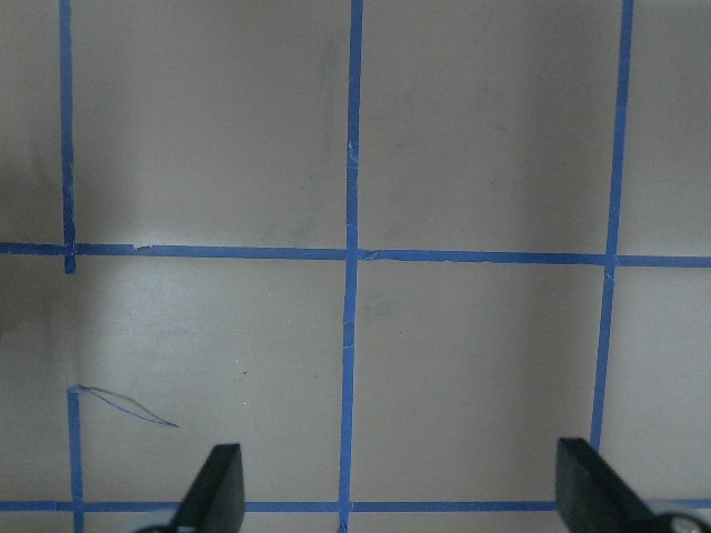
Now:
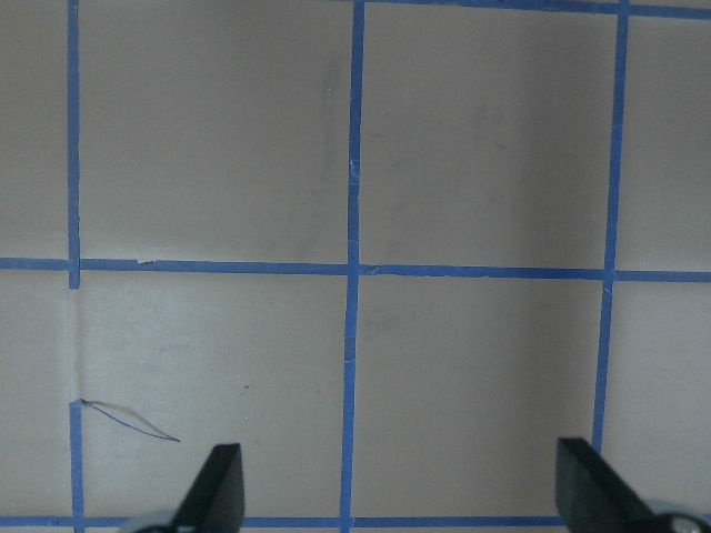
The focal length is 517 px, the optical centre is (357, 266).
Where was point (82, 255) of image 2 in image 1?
[78, 240]
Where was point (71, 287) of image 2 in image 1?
[67, 272]
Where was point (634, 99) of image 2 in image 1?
[639, 80]
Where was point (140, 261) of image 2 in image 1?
[136, 246]
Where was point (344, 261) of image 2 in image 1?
[343, 246]
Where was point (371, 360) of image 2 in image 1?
[370, 346]
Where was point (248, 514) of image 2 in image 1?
[247, 499]
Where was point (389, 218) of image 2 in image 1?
[388, 202]
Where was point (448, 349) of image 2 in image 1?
[447, 334]
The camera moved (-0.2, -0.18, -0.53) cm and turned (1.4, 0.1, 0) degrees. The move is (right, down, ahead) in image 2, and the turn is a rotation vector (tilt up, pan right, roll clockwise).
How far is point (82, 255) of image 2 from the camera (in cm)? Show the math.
Same point in image 1: (78, 240)
Lens distortion: small
Corrected for the turn = (78, 240) rotated by (-1.4, -0.1, 0) degrees = (77, 253)
Shift in x = 77 − 82 = -5 px, too small to triangulate
Depth by eye ≈ 45.6 cm
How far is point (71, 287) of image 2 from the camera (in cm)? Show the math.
Same point in image 1: (67, 272)
Lens distortion: small
Corrected for the turn = (67, 272) rotated by (-1.4, -0.1, 0) degrees = (66, 285)
Shift in x = 66 − 71 = -5 px, too small to triangulate
Depth by eye ≈ 45.7 cm
